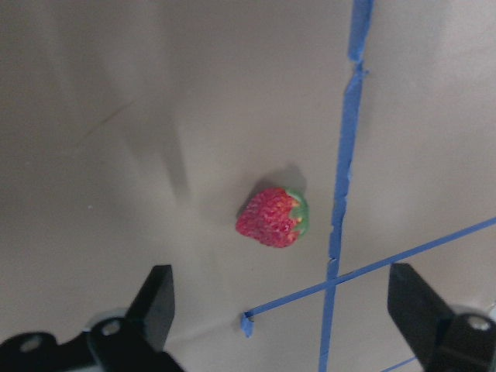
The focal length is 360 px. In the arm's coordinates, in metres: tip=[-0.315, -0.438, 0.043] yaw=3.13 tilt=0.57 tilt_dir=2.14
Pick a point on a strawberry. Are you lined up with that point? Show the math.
Strawberry: pixel (274, 217)
Where the gripper would land: (259, 230)
Error right in the image: about 0.007 m
Error up in the image: about 0.008 m
Image right, in the arm's axes = (cos(yaw), sin(yaw)) = (cos(3.13), sin(3.13)) = (-1.000, 0.012)
Image up, in the arm's axes = (-sin(yaw), cos(yaw)) = (-0.012, -1.000)
Move = error right * image right + error up * image up = 0.007 * (-1.000, 0.012) + 0.008 * (-0.012, -1.000) = (-0.007, -0.008) m
New position = tip + move = (-0.315, -0.438) + (-0.007, -0.008) = (-0.322, -0.446) m
Distance to move = sqrt((-0.007)^2 + (-0.008)^2) = 0.011 m
Lined up (within 0.02 m)? 0.011 < 0.02, so yes
